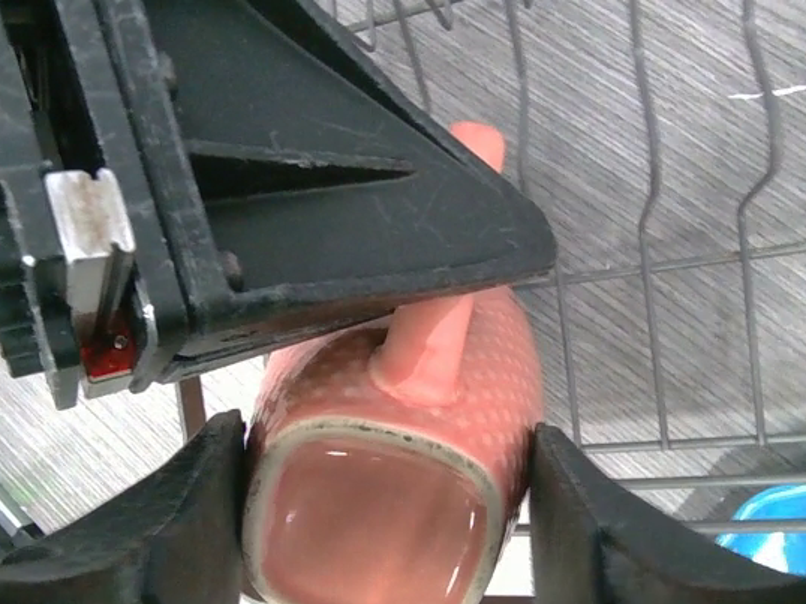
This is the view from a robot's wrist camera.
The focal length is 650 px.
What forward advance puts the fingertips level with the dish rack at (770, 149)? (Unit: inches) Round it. 5
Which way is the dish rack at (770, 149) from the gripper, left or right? right
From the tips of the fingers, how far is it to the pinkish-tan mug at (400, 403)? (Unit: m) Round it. 0.03
